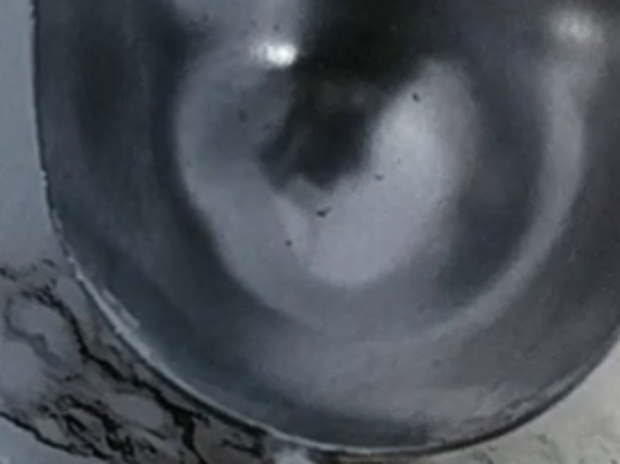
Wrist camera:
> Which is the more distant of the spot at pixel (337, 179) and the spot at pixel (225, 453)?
The spot at pixel (225, 453)
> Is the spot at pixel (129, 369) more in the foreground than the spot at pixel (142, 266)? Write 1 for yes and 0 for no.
0
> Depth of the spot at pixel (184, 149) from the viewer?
~7.3 centimeters
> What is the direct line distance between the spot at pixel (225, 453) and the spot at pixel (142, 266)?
~3.9 centimeters
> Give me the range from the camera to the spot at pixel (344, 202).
~7.2 centimeters
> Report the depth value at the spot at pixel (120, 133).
~7.3 centimeters
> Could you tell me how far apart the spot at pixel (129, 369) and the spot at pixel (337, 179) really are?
~4.5 centimeters
